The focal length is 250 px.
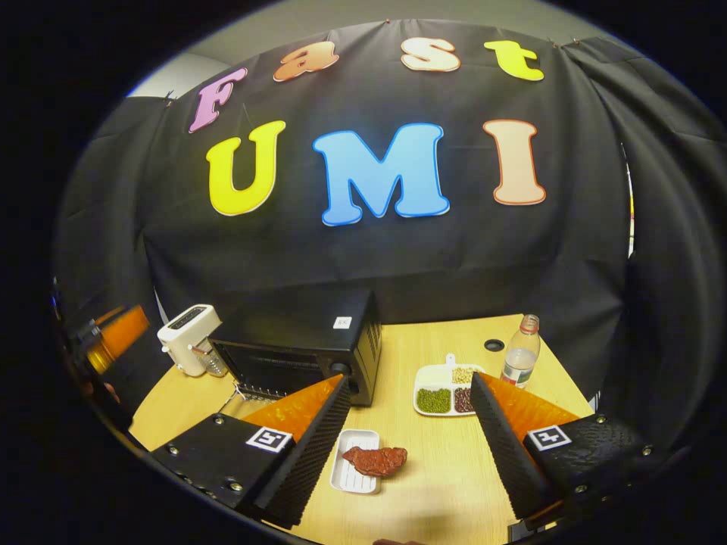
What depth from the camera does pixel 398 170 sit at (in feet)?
1.84

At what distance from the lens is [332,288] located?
69.3 centimetres

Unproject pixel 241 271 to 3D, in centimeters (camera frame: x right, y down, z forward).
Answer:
(-40.3, -0.6, 72.8)

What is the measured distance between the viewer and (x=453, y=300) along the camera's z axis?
0.64 m

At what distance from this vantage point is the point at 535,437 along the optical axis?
0.170 ft

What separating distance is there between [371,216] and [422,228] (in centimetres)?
13.7

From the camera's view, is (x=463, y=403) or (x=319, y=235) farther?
(x=319, y=235)

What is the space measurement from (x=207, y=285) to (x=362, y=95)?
866mm

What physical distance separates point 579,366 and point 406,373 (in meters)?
0.62

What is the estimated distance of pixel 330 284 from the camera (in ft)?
2.27

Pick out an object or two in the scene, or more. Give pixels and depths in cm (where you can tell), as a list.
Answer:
- small white ribbed tray [354,471]
- white toaster [187,338]
- pale wooden worktop [451,462]
- black box-shaped electric oven [301,348]: 38.5 cm
- clear plastic bottle [522,354]

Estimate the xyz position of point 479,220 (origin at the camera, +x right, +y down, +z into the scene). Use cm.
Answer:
(29.5, -15.6, 56.1)

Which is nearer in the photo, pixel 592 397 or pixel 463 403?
pixel 463 403

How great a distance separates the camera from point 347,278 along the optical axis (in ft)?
2.22

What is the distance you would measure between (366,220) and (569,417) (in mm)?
609

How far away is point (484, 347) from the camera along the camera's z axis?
52.2 centimetres

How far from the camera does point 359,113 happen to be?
1.729 feet
